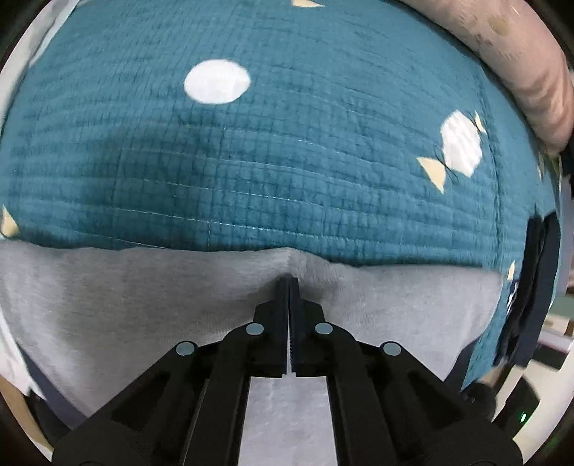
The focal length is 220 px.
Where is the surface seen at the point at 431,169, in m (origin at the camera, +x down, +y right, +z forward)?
(-0.051, 0.119, 0.151)

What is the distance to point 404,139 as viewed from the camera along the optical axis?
0.145 meters

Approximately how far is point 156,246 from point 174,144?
2.35 inches

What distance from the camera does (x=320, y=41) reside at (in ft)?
0.422

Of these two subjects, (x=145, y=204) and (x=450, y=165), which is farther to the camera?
(x=450, y=165)

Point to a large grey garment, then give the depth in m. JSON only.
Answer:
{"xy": [144, 305], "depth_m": 0.096}

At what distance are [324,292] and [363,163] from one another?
0.281 ft

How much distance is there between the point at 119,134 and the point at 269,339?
146 millimetres

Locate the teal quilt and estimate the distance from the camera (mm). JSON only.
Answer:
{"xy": [287, 161], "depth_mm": 125}

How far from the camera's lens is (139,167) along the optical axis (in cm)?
10.7

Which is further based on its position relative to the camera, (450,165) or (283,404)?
(450,165)

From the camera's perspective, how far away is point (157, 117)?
0.354 feet

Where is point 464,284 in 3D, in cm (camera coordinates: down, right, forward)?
(4.6, 15.3, 14.2)

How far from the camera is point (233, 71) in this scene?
0.385ft

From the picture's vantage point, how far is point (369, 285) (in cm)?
12.1

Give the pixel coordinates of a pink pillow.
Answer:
[520,72]

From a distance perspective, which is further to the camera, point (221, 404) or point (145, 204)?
point (145, 204)

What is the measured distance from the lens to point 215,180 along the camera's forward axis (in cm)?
11.8

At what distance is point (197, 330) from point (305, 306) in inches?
2.31

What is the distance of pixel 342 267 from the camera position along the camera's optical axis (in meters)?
0.118
